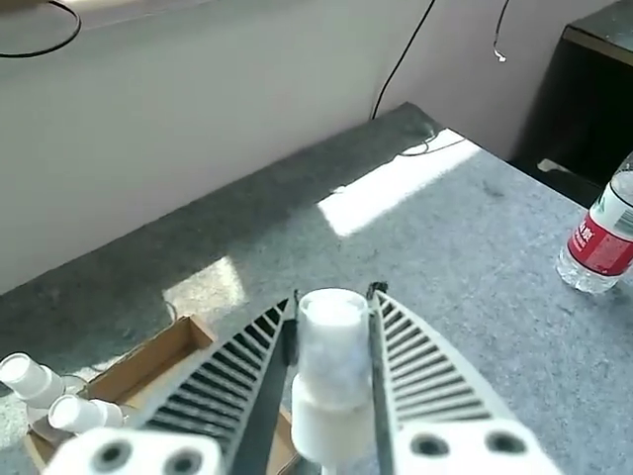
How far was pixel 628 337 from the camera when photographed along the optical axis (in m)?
0.46

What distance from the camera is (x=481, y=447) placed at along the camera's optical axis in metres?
0.07

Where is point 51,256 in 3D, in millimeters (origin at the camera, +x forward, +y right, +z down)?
(471, -277, 21)

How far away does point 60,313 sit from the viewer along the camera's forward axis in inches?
17.55

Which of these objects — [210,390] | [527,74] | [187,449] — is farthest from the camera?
[527,74]

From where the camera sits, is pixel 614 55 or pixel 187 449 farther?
pixel 614 55

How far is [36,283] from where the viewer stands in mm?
468

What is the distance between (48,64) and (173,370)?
27.9 cm

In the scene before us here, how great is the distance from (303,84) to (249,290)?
27.1cm

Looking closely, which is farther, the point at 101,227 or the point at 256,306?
the point at 101,227

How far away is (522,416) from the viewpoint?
39.7 centimetres

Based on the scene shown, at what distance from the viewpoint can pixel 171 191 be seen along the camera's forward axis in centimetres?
52.7

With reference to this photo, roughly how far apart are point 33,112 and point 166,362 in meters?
0.24

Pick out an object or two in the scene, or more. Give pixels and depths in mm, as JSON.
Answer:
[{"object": "red label", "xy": [604, 238], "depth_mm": 434}, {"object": "cardboard box", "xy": [157, 361], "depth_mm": 406}]

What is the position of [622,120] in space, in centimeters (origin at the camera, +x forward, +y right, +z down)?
(89.8, 61.6, -23.5)

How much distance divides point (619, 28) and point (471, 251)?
623 millimetres

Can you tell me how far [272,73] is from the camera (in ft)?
1.71

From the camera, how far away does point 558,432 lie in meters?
0.39
